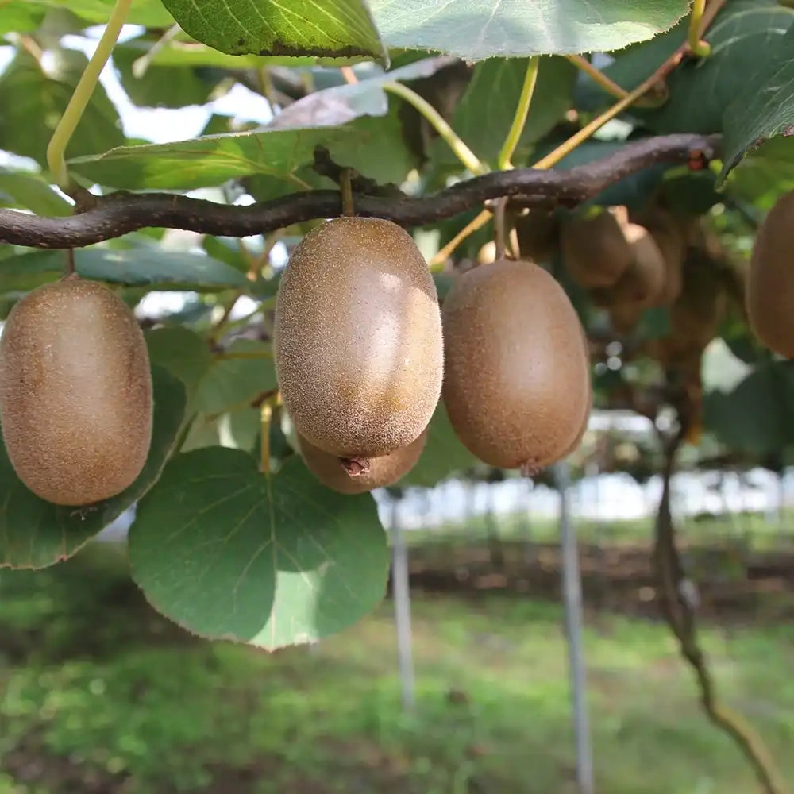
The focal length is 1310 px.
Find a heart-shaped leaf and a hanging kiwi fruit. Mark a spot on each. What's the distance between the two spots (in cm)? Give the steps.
Heart-shaped leaf: at (256, 552), depth ≈ 44.7 cm
Hanging kiwi fruit: at (357, 340), depth ≈ 34.2 cm
Gap in the image plane ≈ 7.8 cm
Depth gap = 44.7 - 34.2 = 10.5 cm
Total distance = √(gap in the image plane² + depth gap²) = √(7.8² + 10.5²) = 13.1 cm
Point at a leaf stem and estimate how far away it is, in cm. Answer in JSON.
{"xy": [519, 115], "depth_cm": 41.6}
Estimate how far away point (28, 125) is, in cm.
57.7
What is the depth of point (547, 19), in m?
0.342
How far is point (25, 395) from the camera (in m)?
0.362
